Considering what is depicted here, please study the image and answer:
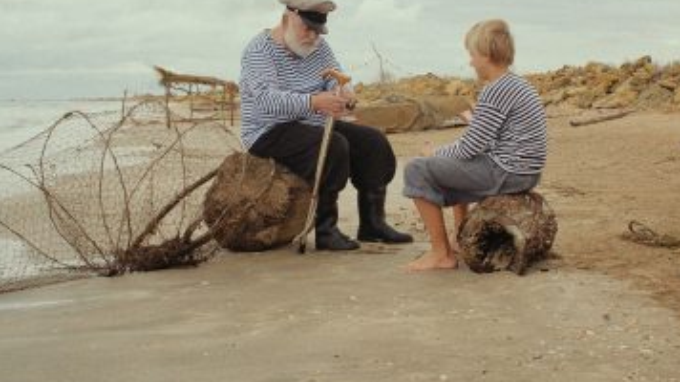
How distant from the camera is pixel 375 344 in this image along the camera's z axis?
4.13 metres

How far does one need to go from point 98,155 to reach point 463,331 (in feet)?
16.7

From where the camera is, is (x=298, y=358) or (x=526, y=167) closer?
(x=298, y=358)

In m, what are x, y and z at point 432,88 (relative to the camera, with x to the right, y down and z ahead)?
(2.62, -2.89, 29.04)

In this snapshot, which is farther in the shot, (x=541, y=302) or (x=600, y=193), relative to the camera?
(x=600, y=193)

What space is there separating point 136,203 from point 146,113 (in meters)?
0.73

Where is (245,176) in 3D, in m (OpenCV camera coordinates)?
(-0.61, -0.09, 6.72)

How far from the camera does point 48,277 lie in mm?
6324

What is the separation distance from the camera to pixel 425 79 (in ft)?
106

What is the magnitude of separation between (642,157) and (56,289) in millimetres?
7638

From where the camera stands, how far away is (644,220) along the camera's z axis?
7.43 m

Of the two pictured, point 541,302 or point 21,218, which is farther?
point 21,218

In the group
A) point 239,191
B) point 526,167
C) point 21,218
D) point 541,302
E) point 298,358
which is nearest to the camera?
point 298,358

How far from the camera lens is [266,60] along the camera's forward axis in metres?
6.67

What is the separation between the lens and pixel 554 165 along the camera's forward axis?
12.0 m

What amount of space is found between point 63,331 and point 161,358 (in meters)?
0.87

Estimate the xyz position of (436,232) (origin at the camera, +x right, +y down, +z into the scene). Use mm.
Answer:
(541, 230, 5768)

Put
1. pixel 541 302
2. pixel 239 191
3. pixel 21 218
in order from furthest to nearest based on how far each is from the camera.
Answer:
pixel 21 218 > pixel 239 191 > pixel 541 302

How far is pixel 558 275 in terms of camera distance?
536cm

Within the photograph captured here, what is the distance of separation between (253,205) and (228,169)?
0.31 meters

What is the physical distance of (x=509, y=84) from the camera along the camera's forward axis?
18.4ft

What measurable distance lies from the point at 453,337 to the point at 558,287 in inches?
42.1

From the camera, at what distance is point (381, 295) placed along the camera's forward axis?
5.14 m
